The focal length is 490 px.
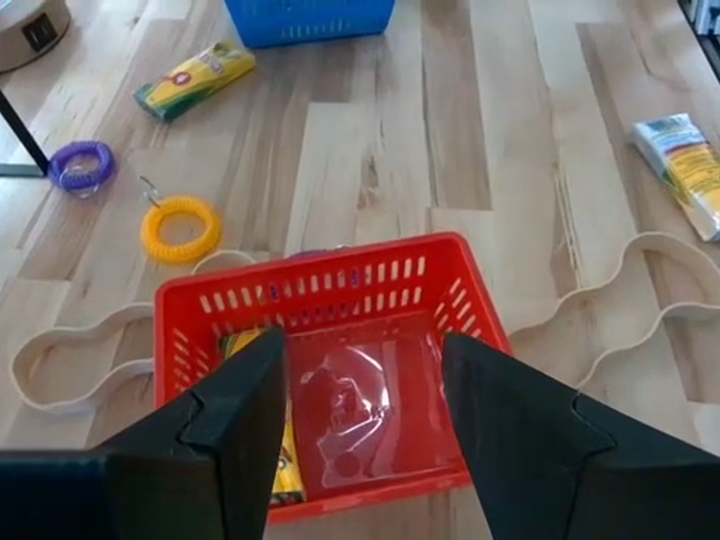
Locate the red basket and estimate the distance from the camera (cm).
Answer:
(332, 381), 25.8 cm

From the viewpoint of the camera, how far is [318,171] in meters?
0.343

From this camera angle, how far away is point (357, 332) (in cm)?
27.4

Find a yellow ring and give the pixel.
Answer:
[182,230]

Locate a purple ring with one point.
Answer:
(81, 165)

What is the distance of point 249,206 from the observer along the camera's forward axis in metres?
0.325

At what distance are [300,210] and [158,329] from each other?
139 mm

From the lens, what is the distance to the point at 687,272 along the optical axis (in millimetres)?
302

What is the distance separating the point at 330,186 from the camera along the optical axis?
33.5 cm

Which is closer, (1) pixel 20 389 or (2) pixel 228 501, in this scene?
(2) pixel 228 501

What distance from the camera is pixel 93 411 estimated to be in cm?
24.8

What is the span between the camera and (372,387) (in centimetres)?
25.7

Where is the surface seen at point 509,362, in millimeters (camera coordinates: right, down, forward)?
(26, 16, 89)

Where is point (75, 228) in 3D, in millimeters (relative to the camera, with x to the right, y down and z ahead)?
(-193, -28, 313)

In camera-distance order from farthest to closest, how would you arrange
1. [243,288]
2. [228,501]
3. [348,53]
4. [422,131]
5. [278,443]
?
[348,53], [422,131], [243,288], [278,443], [228,501]

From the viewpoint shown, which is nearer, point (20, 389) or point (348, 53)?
point (20, 389)

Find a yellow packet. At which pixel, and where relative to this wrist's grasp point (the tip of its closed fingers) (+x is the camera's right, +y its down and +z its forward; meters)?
[288,477], offset (-0.030, 0.065, 0.086)

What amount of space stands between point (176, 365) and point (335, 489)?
0.313 feet

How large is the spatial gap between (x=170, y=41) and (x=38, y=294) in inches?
10.52

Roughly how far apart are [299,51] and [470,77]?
0.146 m

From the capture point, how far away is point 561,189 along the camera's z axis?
0.337 meters
